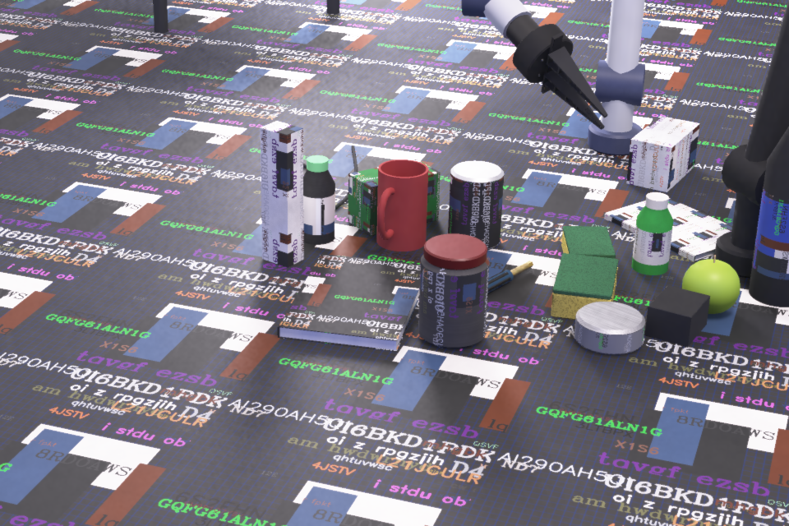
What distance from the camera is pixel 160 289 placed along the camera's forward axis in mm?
1935

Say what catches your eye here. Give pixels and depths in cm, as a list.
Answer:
- can [609, 328]: 179.2 cm

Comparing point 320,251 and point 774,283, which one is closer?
point 774,283

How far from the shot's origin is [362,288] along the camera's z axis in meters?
1.92

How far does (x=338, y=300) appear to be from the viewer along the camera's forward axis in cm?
188.4

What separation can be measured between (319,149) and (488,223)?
1.515ft

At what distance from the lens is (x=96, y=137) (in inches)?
95.84

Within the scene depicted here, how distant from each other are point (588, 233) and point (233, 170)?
59.3 centimetres

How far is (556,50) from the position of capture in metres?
2.12

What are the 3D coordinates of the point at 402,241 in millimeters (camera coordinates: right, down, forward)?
(11, -30, 2053)

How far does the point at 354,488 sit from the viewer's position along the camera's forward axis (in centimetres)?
153.0

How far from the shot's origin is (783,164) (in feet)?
6.11

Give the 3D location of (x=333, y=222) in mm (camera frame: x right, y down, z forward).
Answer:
(-86, -57, 2075)

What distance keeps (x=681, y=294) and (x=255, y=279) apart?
55.7 centimetres

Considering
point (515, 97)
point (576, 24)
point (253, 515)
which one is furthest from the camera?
point (576, 24)

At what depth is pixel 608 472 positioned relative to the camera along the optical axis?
1.57 m

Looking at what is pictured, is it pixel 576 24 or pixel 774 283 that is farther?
pixel 576 24

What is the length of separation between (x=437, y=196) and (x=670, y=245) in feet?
1.14
